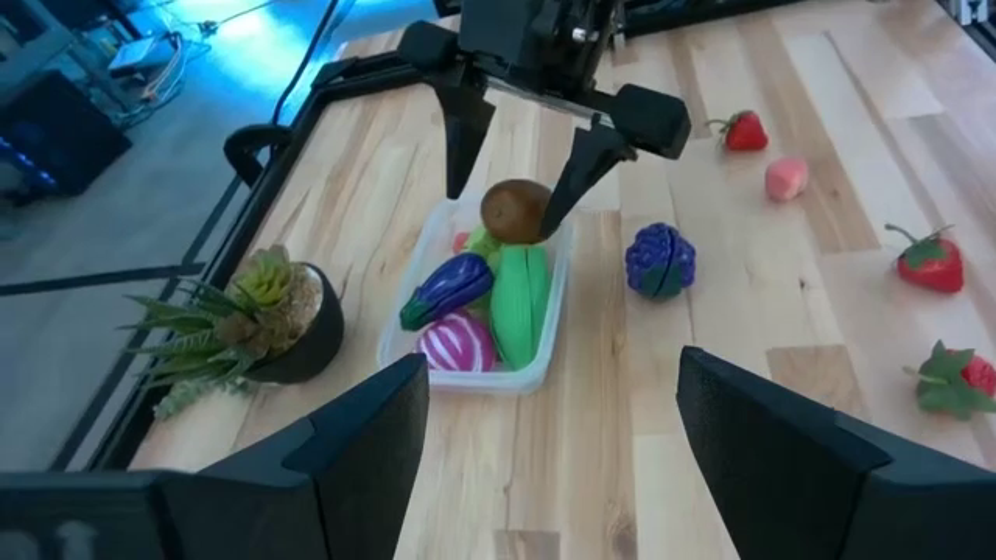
### gripper to the purple eggplant at (461,280): go left or go right?
Left

### Distance from the end of the fingers to the brown kiwi-like toy fruit at (517,199), please.
11.1 inches

### How much distance separates the camera from the purple eggplant at (461,280)?
13.6 inches

